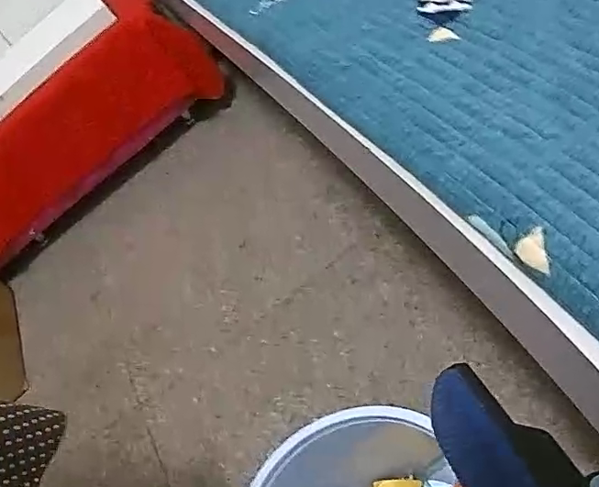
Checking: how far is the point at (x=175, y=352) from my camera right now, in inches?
40.2 in.

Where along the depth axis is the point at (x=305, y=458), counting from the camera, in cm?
56.4 cm.

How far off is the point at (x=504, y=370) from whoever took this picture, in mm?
749 mm.

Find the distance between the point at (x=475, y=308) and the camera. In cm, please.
81.9 cm.

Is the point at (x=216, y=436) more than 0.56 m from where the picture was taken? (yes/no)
Yes.

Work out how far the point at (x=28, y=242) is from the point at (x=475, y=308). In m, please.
1.082 m.

